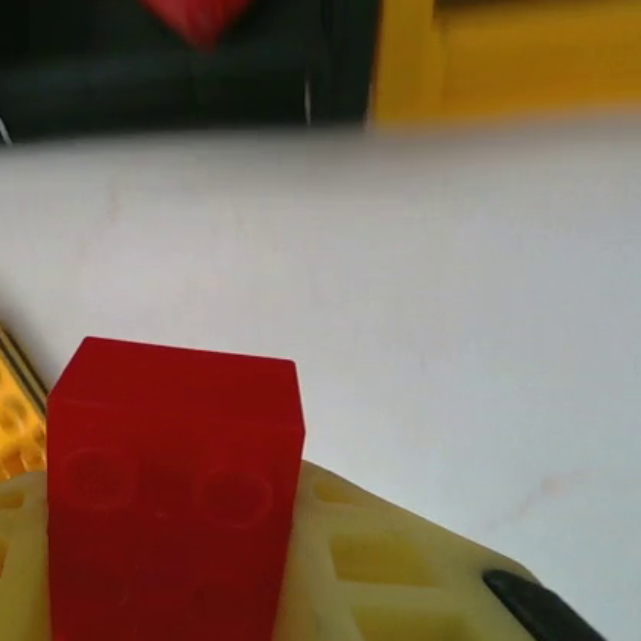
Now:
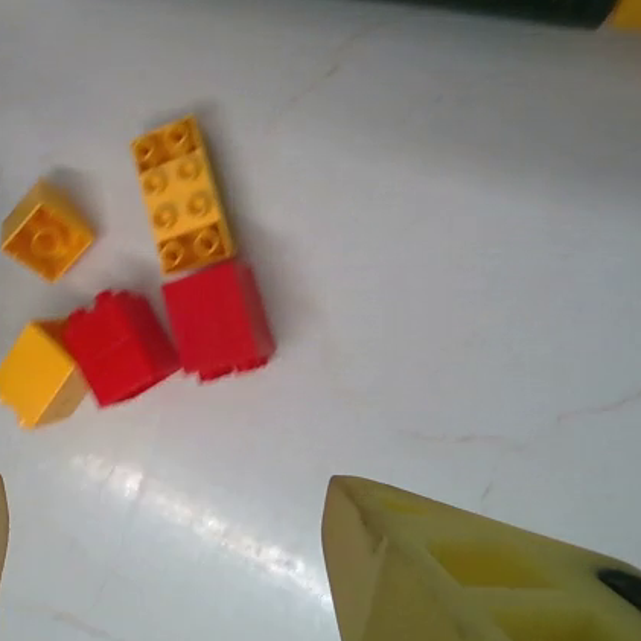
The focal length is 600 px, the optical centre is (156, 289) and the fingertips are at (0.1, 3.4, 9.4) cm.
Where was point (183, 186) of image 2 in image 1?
out of view
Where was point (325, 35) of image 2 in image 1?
[89, 173]
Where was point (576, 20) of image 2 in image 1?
[334, 120]
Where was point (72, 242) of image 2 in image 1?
out of view
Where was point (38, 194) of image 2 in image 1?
out of view
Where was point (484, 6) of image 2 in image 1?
[238, 126]
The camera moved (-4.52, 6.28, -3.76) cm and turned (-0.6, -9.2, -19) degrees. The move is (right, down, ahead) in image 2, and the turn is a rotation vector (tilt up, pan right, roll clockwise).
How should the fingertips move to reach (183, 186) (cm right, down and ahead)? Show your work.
Match in image 1: out of view, so can't triangulate
Estimated depth ~ 25.4 cm
Right of the camera = (x - centre x) * depth / focal length = (183 - 156) * 25.4 / 600 = 1.1 cm
Down from the camera = (y - centre y) * depth / focal length = (186 - 289) * 25.4 / 600 = -4.4 cm
Offset = (right, down, depth) - fingertips = (1.1, -4.4, 25.4) - (0.1, 3.4, 9.4) = (1.0, -7.8, 16.0) cm
Would closing now pinch that exact spot? no
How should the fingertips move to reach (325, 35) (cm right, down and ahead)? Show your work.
Match in image 1: (89, 173)
Lens distortion: small
Without the rotation = (89, 173) rotated by (0.6, 9.2, 19) degrees = (226, 167)
Disparity in y = 167 - 35 = 132 px
Pixels from centre = 167 - 289 = -122 px
Depth = (focal length * move down - pixels from centre * move ahead) / disparity = (600 * 6.28 - (-122) * (-3.76)) / 132 = (3768 - 458.72) / 132 = 3309.28 / 132 = 25.1 cm
Right of the camera = (x - centre x) * depth / focal length = (325 - 156) * 25.1 / 600 = 7.1 cm
Down from the camera = (y - centre y) * depth / focal length = (35 - 289) * 25.1 / 600 = -10.6 cm
Offset = (right, down, depth) - fingertips = (7.1, -10.6, 25.1) - (0.1, 3.4, 9.4) = (7.0, -14.0, 15.7) cm
Would closing now pinch that exact spot? no
